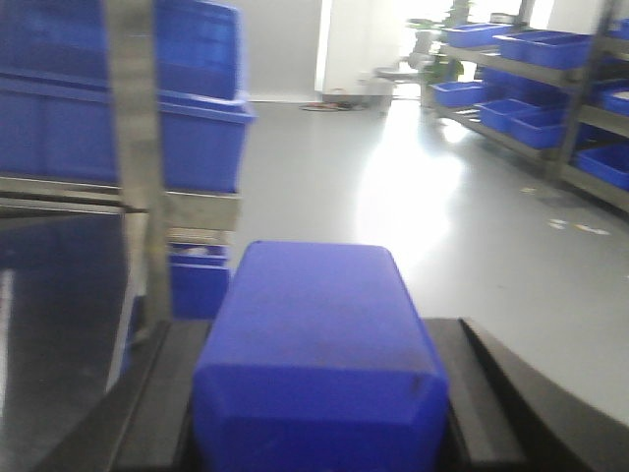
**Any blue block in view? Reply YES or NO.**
YES

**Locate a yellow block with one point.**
I don't see any yellow block in this image.

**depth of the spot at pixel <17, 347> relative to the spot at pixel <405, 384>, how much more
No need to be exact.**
40 centimeters

